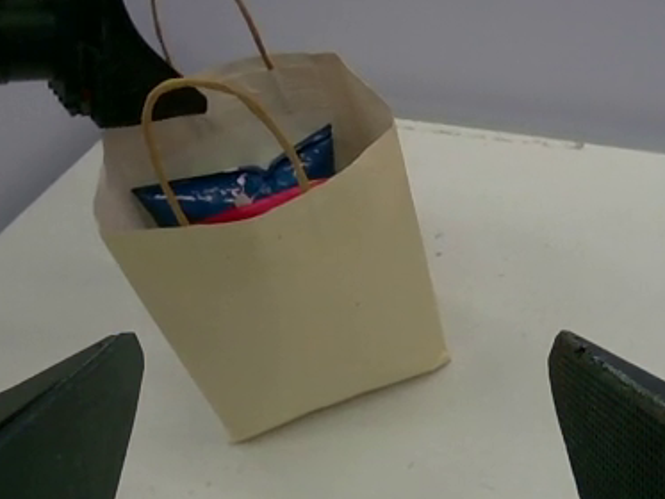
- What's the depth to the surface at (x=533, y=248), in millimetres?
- Around 690 millimetres.
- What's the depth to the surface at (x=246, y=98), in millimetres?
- Around 515 millimetres.
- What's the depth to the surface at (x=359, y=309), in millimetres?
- Around 519 millimetres.
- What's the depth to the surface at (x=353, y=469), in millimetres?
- Around 566 millimetres.
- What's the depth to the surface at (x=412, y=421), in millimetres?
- Around 585 millimetres.
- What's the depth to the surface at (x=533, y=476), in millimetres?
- Around 526 millimetres.
